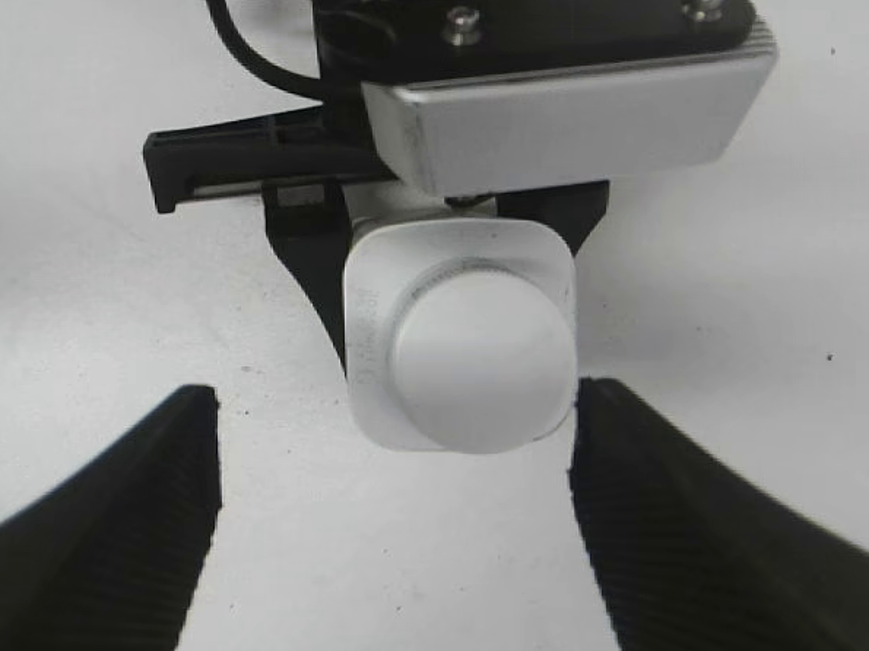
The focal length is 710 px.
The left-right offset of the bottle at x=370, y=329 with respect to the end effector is 0.7 cm left.
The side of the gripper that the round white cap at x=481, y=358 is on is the right.
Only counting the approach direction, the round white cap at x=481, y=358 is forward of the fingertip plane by 3.3 cm.
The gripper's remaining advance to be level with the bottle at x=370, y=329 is 5.6 cm.
